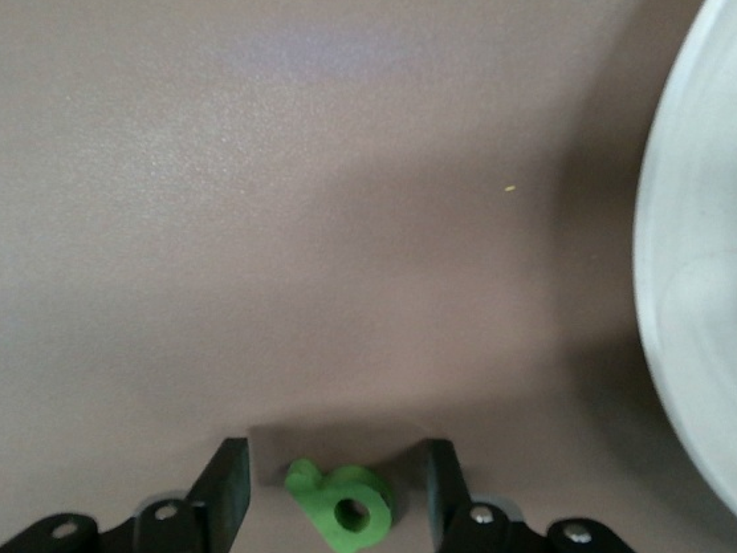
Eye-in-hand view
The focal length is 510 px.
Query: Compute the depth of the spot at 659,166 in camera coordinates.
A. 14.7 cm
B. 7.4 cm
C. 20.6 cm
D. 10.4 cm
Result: D.
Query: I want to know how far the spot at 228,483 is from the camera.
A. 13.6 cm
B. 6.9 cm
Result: A.
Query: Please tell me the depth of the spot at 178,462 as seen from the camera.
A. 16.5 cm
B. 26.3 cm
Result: A.
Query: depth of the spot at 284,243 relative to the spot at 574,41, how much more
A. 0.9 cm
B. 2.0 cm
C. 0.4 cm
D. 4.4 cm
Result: B.
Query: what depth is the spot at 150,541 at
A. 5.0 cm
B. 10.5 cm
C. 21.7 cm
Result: B.
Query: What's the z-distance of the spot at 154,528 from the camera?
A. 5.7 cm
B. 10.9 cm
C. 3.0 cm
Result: B.
